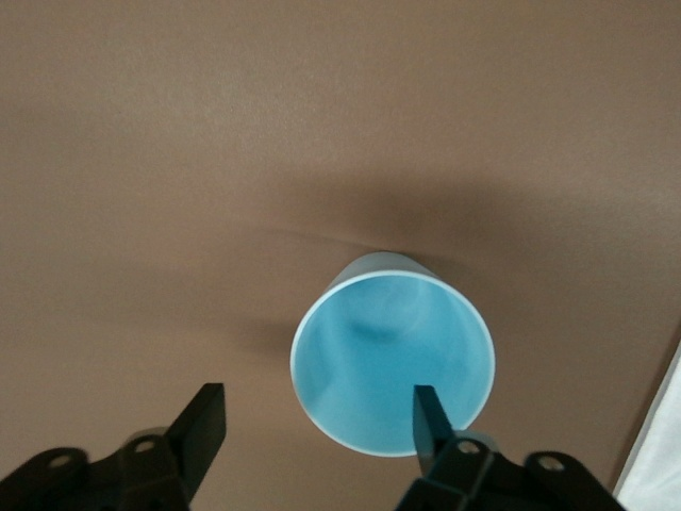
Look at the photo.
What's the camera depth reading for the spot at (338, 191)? 22.0cm
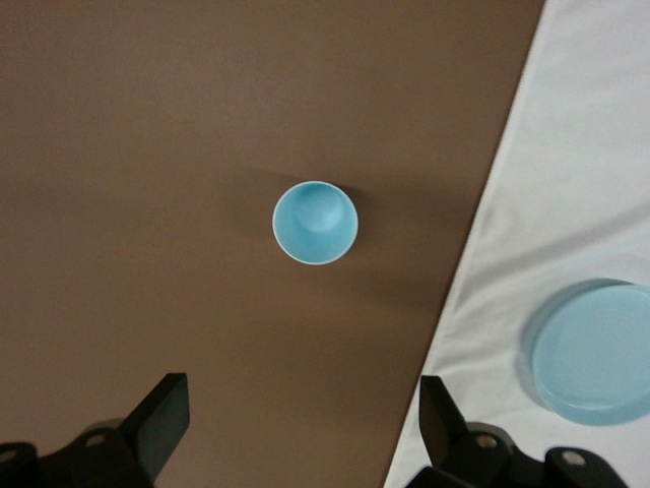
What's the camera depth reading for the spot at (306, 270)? 45.2cm
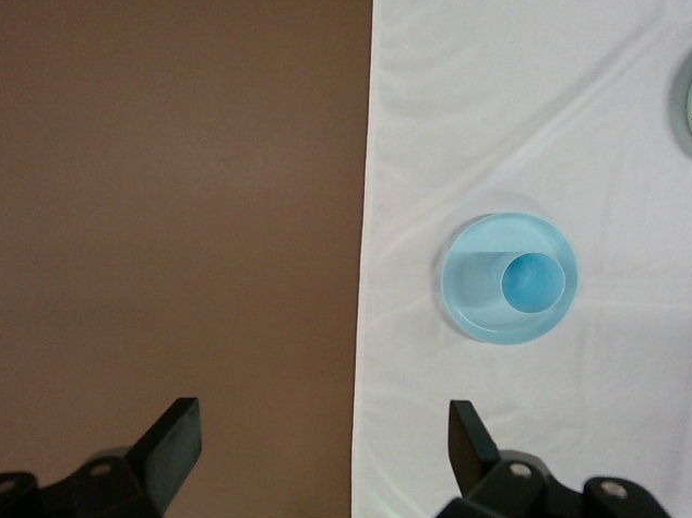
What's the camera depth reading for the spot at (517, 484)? 9.8cm
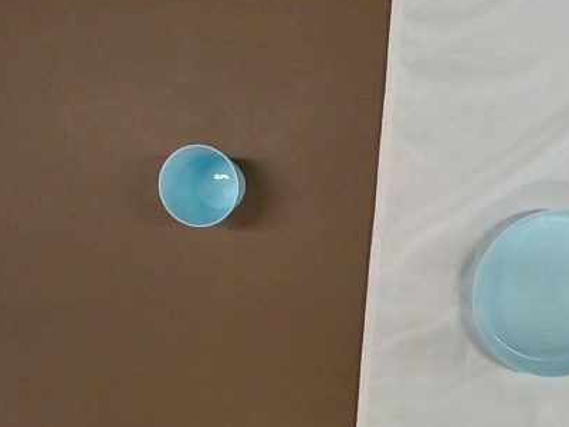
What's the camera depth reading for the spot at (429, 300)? 58.7cm
